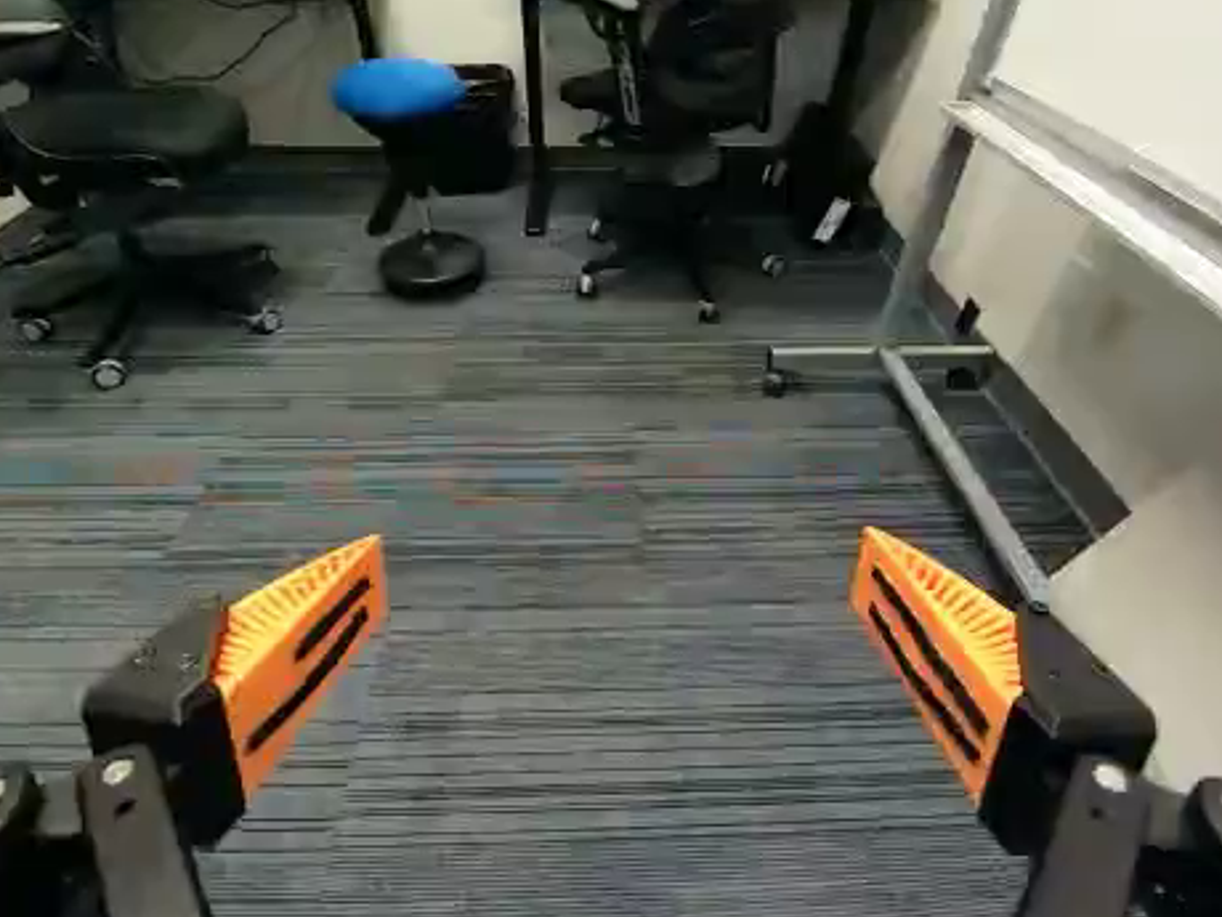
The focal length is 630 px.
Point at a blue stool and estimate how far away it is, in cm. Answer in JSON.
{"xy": [402, 99], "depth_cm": 147.5}
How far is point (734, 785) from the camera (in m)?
0.891
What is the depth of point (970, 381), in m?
1.570
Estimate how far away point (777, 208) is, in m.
2.379
